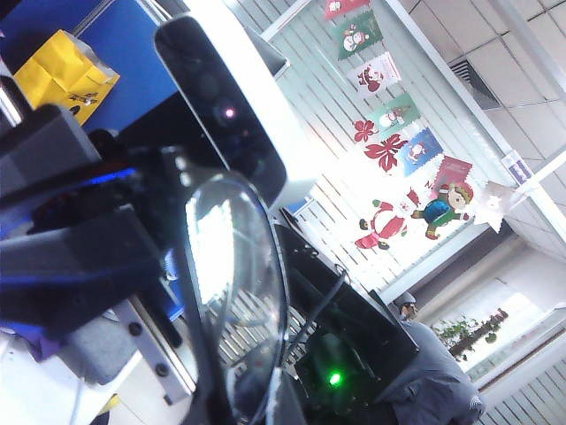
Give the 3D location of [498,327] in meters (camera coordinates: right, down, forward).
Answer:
(1.793, 0.981, 3.486)

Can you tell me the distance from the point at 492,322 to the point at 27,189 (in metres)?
3.96

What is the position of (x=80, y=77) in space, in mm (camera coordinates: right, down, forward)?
(-375, -242, 718)

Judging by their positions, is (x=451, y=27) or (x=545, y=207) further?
(x=451, y=27)

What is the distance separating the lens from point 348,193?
2098mm

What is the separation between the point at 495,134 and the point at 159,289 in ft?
7.31

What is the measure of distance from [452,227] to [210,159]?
212.6 cm

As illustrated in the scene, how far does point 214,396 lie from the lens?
8.0cm

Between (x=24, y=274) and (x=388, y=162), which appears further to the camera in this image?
(x=388, y=162)

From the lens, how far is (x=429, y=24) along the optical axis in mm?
3428

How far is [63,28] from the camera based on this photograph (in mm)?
805

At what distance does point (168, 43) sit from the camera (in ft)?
0.45

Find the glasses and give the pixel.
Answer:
[233,284]

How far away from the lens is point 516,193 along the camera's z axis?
6.764ft

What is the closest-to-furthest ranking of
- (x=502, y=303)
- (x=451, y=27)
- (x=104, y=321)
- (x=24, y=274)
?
1. (x=24, y=274)
2. (x=104, y=321)
3. (x=451, y=27)
4. (x=502, y=303)

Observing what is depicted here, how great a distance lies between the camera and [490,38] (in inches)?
113.67

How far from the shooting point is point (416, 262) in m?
2.12

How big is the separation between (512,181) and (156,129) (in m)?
2.27
